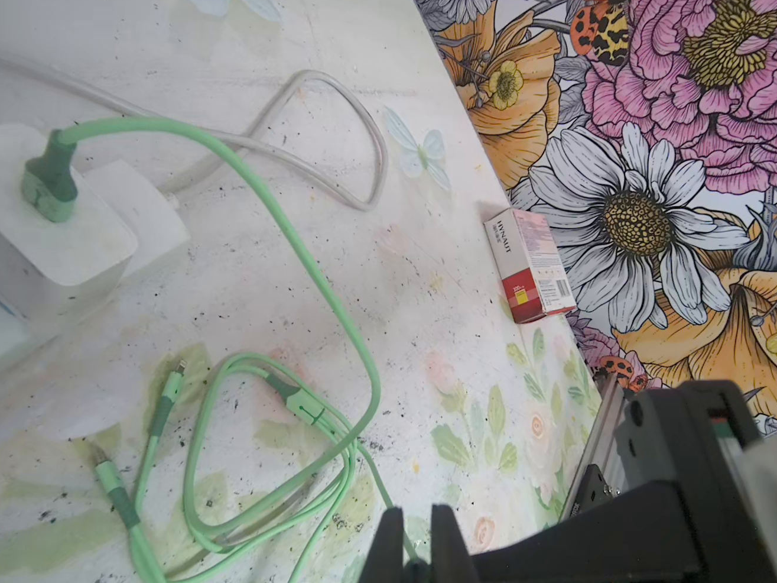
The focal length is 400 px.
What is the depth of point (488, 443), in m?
0.398
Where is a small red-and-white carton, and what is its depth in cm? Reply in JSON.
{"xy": [530, 267], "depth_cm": 48.7}
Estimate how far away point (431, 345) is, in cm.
38.1
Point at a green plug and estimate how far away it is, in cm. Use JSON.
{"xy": [49, 188], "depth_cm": 12.9}
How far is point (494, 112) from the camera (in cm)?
68.0
